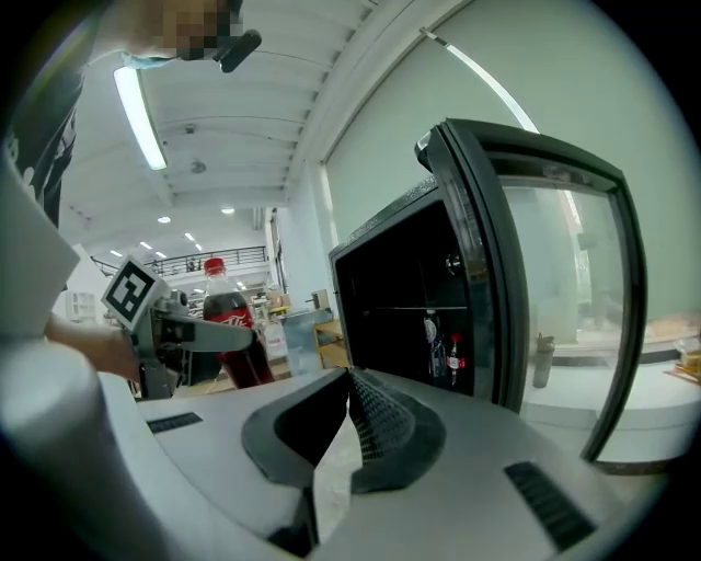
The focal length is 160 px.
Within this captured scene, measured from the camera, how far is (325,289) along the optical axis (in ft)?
6.18

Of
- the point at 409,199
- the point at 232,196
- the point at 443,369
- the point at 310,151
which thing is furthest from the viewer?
the point at 232,196

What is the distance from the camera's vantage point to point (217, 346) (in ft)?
0.49

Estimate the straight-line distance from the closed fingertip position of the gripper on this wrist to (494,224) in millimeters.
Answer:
135

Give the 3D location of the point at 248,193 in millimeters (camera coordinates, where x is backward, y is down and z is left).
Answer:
(-2500, -1588, 1847)

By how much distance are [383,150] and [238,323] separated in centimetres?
153.1

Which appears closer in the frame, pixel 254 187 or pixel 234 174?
pixel 234 174

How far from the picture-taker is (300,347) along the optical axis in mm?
1522

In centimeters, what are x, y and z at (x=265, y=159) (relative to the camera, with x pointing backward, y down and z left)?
(-199.0, -183.0, 127.4)

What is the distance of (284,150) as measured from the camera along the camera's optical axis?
1940 mm

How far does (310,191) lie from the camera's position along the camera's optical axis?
192.5 centimetres

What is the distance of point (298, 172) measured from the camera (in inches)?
87.49

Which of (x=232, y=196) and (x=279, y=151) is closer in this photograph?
(x=279, y=151)

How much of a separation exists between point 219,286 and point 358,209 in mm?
1537

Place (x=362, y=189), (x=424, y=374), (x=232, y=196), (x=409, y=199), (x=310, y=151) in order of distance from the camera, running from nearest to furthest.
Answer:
(x=409, y=199) < (x=424, y=374) < (x=362, y=189) < (x=310, y=151) < (x=232, y=196)

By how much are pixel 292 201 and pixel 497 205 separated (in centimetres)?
310.2

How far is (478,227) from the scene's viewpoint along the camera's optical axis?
0.307 ft

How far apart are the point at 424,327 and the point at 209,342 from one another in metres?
0.57

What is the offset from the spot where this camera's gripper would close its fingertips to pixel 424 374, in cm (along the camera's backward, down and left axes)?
(-42.3, 28.7, -27.7)

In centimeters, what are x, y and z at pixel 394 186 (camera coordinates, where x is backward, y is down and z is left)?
(-113.1, -71.6, -33.5)

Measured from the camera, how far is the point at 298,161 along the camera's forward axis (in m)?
2.04

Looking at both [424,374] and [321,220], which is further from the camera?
[321,220]

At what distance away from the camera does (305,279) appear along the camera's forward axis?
258.3 centimetres

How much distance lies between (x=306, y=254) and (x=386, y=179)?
1.55m

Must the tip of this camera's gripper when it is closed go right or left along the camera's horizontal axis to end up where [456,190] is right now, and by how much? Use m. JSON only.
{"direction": "right", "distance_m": 0.088}

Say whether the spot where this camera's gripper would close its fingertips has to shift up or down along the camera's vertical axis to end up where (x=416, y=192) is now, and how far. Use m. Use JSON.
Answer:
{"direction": "up", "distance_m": 0.164}
